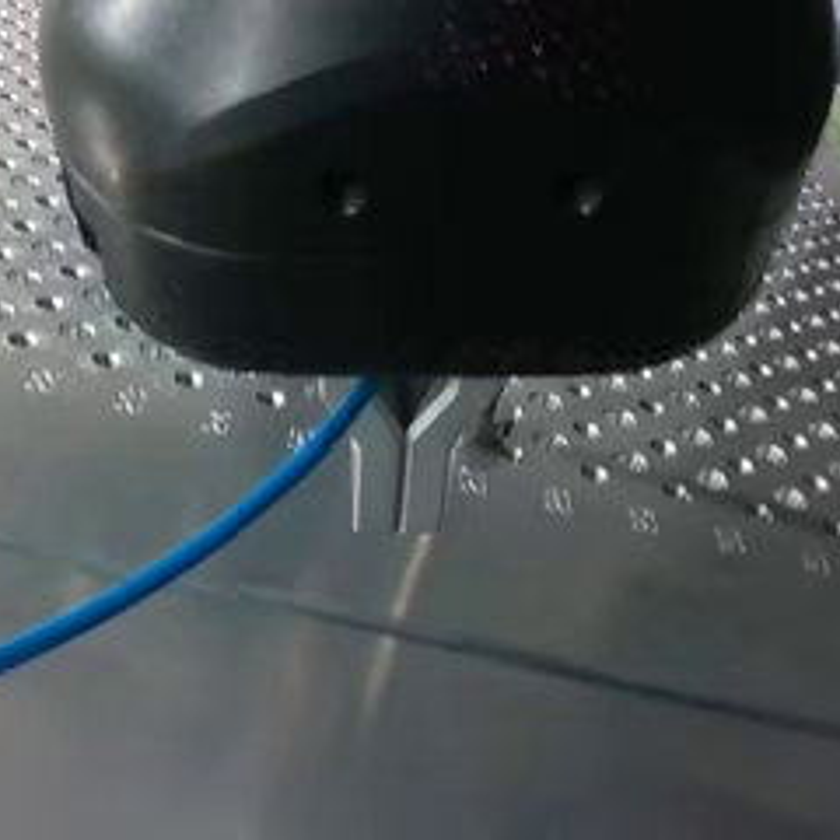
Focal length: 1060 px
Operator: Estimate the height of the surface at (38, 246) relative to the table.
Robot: 0 millimeters
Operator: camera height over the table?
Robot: 131 millimeters
